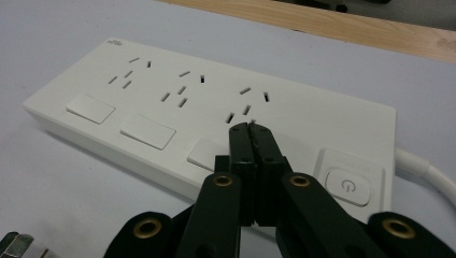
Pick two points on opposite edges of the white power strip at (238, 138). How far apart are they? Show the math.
Physical size ≈ 21.0 cm
Endpoints: (41, 90), (392, 176)
Size in pixels = √((392 - 41)² + (176 - 90)²) = 361 px
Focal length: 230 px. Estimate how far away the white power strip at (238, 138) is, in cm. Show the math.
Depth = focal length · physical size / size in pixels = 230 · 21.0 / 361 = 13.4 cm
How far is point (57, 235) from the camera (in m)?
0.120
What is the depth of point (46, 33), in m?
0.254
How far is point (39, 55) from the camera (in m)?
0.228
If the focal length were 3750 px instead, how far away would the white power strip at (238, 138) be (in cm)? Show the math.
Depth = focal length · physical size / size in pixels = 3750 · 21.0 / 361 = 218.1 cm
